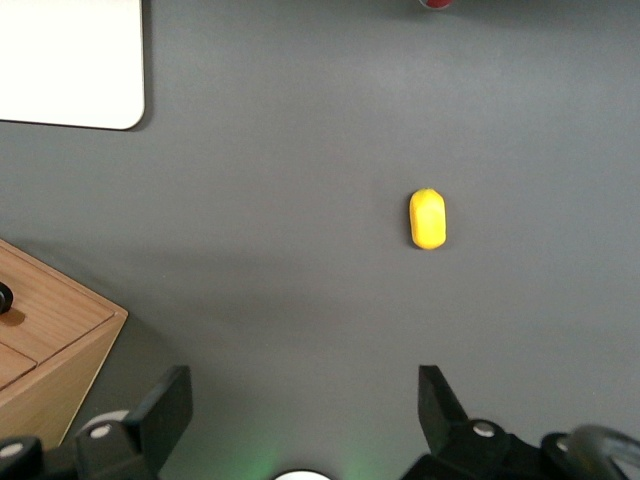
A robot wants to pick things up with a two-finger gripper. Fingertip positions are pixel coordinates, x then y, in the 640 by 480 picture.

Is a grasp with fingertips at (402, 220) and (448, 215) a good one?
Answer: Yes

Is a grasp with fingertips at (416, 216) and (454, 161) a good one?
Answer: No

